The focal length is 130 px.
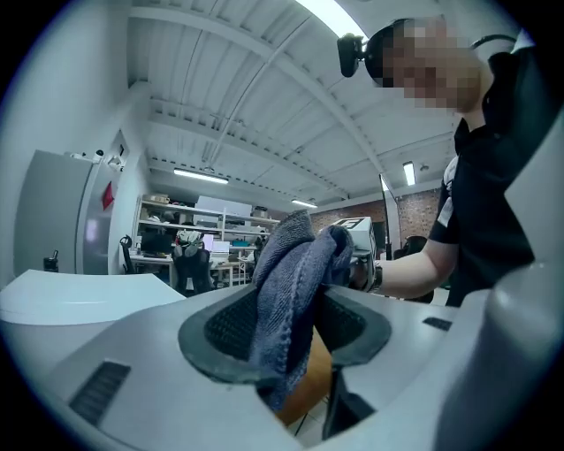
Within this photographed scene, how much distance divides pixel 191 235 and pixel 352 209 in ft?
14.658

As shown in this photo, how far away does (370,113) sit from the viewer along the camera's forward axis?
1.316 metres

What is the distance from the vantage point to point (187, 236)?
1377mm

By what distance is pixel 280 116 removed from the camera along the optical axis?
1580 millimetres

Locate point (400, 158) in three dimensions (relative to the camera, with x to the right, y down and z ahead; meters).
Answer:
(2.535, -1.407, 2.101)

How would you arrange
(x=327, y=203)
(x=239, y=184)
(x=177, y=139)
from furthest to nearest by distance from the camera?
(x=327, y=203)
(x=239, y=184)
(x=177, y=139)

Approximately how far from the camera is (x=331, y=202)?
15.658 feet

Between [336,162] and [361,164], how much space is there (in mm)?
563

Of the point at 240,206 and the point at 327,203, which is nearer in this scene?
the point at 240,206

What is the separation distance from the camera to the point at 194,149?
7.096 ft

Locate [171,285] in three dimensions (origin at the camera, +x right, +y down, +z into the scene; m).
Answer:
(-1.974, 1.087, 1.881)

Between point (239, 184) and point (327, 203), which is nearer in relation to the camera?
point (239, 184)

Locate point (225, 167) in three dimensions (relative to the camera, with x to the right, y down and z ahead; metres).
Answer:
(-1.387, -1.421, 2.978)

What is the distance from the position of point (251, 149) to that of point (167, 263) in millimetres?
2594

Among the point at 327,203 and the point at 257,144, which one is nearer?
the point at 257,144

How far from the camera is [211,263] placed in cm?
169.0

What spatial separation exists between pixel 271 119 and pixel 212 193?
2594mm

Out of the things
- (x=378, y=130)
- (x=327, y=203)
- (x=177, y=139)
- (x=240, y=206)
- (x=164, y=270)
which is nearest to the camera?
(x=378, y=130)

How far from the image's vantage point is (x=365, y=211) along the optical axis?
3.827 m

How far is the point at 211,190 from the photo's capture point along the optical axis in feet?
11.129

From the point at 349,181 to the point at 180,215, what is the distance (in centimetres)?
453.2

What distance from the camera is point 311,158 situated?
8.466ft

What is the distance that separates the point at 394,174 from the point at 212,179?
444.7 cm
